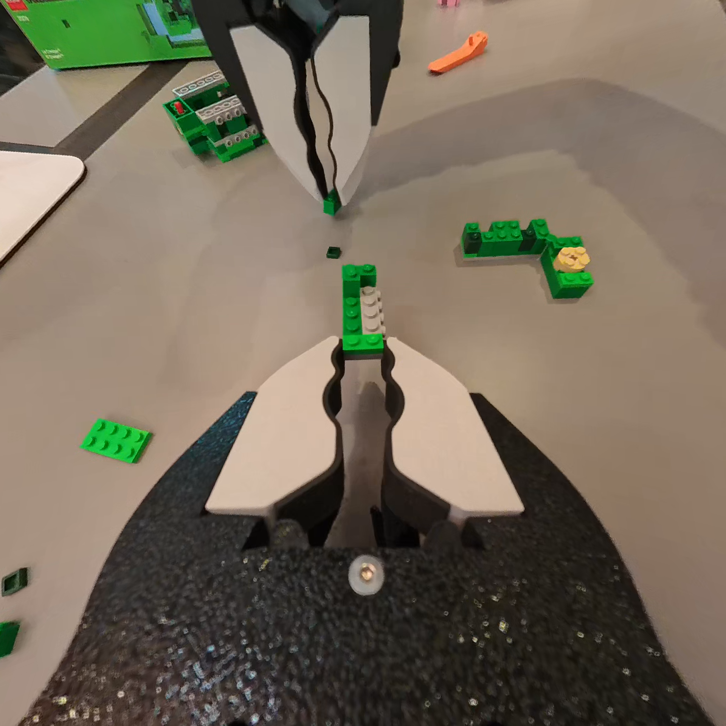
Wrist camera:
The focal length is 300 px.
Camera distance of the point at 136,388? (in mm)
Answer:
174mm.
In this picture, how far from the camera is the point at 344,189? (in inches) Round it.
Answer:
8in.
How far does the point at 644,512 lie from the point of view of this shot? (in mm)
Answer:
131mm.
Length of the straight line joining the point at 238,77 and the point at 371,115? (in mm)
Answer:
69mm.
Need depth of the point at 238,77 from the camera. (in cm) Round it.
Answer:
15cm.
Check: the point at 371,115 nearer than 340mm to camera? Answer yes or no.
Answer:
Yes.
